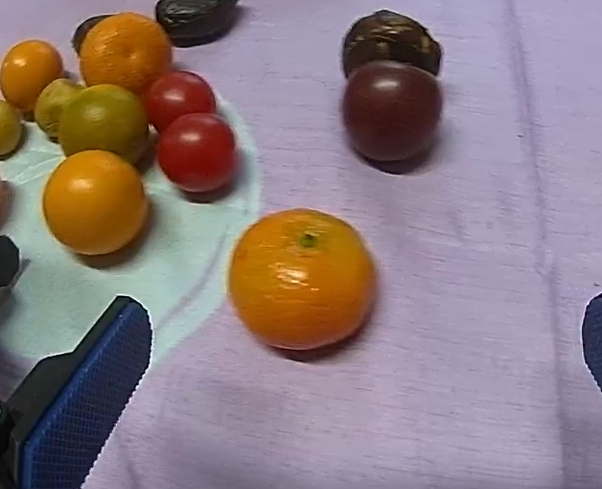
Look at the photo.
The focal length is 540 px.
Query: Between the lone mandarin near (301, 278) and point (315, 56), how far is it?
1: 0.146 meters
2: 0.237 meters
3: 0.385 meters
Result: 1
Query: Q: distance between point (360, 67) and point (484, 319)?
1: 0.055 meters
2: 0.104 meters
Result: 2
Query: how far apart point (340, 230) and point (391, 77)
1: 0.142 meters
2: 0.306 meters
3: 0.066 meters
Result: 3
Query: distance camera the lone mandarin near (301, 278)
1: 0.146 meters
2: 0.215 meters
3: 0.099 meters
Result: 1
Query: Please tell me the depth of point (57, 28) as seen from the camera.
1: 0.298 meters
2: 0.485 meters
3: 0.183 meters
4: 0.791 meters
Result: 1
Query: Would you say point (360, 67) is behind point (315, 56), depth-wise, from the camera's view?
1: Yes
2: No
Result: 2
Query: Let me know the depth of point (391, 77).
1: 0.113 meters
2: 0.185 meters
Result: 2
Query: Distance between point (57, 28) and point (565, 287) please
1: 0.317 meters
2: 0.192 meters
Result: 1
